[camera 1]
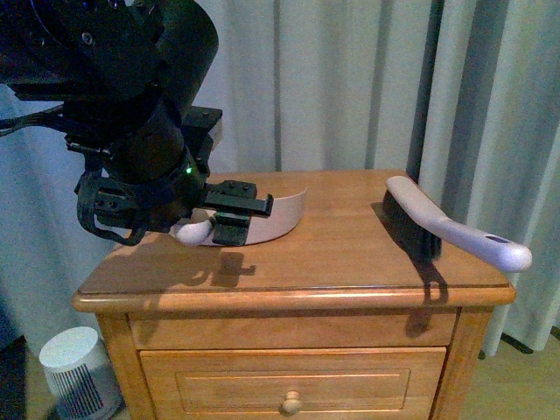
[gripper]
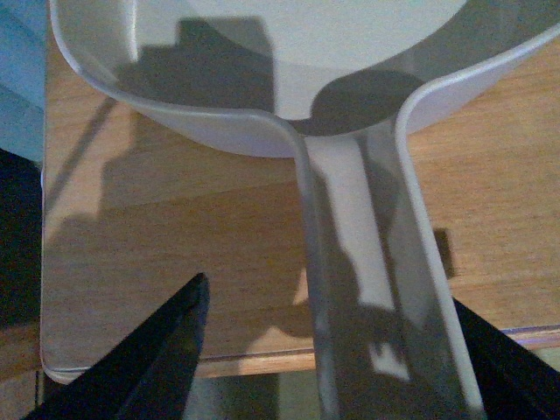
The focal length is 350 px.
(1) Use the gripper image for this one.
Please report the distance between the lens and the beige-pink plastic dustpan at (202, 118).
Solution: It's roughly 10.2 cm from the lens.
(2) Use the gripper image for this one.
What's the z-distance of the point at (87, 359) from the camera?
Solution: It's about 16.2 cm away.
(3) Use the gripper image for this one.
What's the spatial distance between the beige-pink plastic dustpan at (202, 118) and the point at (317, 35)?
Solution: Roughly 10.5 cm.
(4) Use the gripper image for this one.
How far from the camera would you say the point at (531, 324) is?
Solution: 14.3 cm or so.
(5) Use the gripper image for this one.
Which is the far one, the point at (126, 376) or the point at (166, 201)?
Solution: My answer is the point at (166, 201).
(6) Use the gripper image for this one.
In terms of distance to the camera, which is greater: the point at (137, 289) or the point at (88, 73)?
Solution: The point at (137, 289), I'd say.
